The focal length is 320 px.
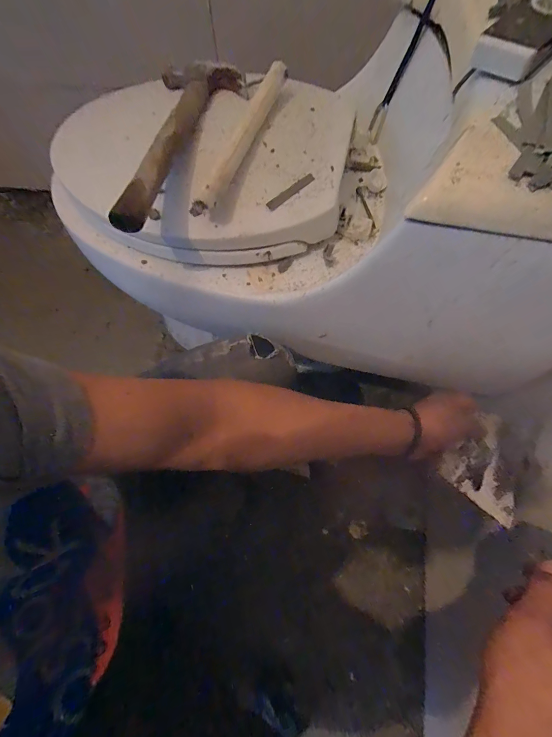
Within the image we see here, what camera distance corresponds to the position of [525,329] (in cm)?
32.2

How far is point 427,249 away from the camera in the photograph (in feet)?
0.891

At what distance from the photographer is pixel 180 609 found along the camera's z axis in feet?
1.907

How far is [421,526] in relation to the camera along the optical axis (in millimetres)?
655

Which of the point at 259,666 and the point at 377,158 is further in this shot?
the point at 259,666

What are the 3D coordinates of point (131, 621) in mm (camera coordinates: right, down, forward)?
(-251, 440, 549)

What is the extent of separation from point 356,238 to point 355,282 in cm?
13.5

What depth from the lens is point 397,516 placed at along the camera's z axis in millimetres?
666

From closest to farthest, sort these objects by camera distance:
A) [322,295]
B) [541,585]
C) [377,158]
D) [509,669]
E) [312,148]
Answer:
[509,669]
[541,585]
[322,295]
[312,148]
[377,158]

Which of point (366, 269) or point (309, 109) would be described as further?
point (309, 109)

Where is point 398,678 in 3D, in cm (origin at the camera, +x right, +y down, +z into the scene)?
(22.1, 55.7, 56.9)

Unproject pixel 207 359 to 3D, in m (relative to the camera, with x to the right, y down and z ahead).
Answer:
(-0.081, -0.010, 0.372)

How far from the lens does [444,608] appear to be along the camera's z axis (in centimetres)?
59.7

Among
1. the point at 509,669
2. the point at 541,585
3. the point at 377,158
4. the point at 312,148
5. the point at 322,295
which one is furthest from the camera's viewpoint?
the point at 377,158

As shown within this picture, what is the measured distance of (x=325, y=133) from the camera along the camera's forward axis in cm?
42.3

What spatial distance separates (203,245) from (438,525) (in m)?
0.685

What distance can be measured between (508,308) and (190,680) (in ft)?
2.424

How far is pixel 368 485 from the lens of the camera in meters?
0.679

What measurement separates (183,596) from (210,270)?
1.930ft

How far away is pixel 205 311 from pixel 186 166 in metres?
0.179

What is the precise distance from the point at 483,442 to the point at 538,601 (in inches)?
8.16

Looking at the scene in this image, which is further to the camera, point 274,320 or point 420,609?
point 420,609

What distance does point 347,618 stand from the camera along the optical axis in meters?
0.615
